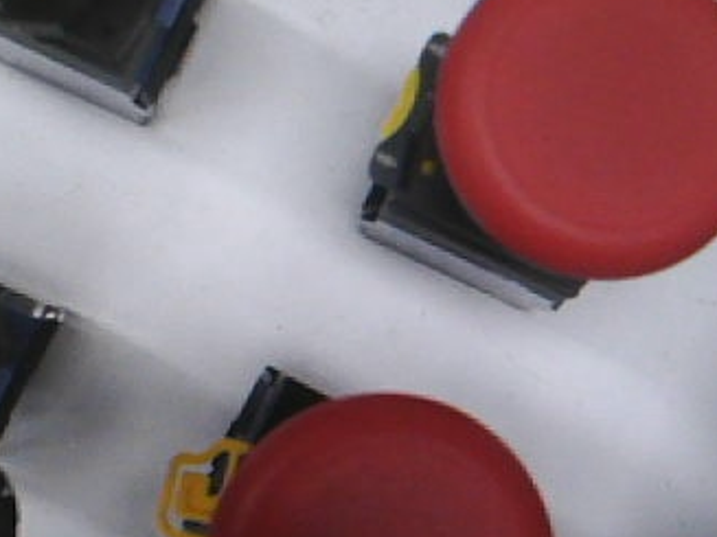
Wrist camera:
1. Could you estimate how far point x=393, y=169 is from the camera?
15.4 centimeters
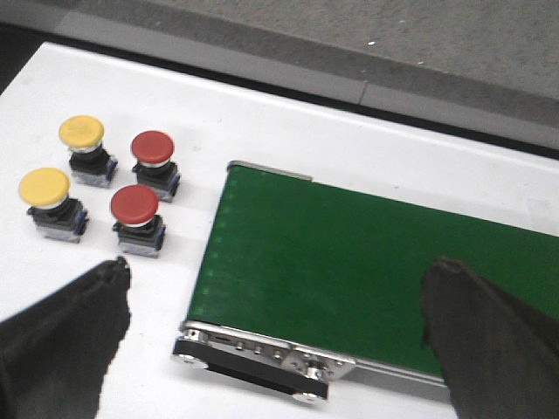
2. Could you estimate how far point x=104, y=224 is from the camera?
41.9 centimeters
